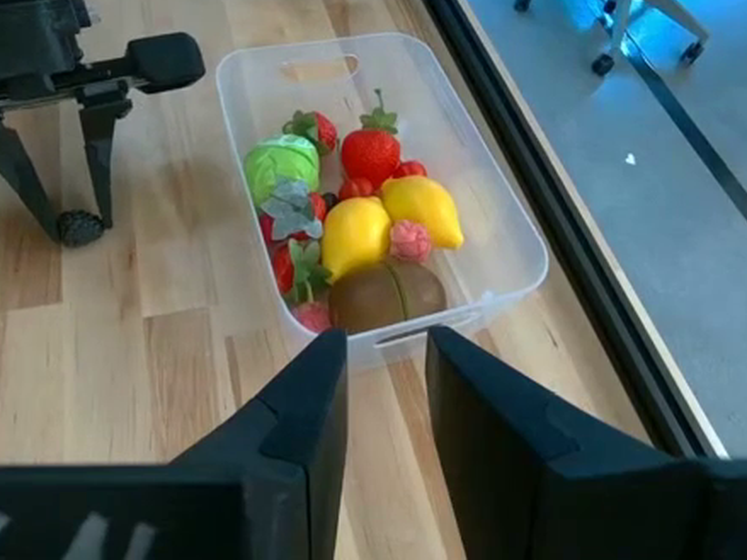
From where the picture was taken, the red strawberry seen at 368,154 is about 35.5 centimeters away.
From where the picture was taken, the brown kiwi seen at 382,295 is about 29.6 centimeters away.
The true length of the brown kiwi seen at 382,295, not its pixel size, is 6.3 centimeters.
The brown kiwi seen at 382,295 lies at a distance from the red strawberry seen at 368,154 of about 10.4 centimeters.
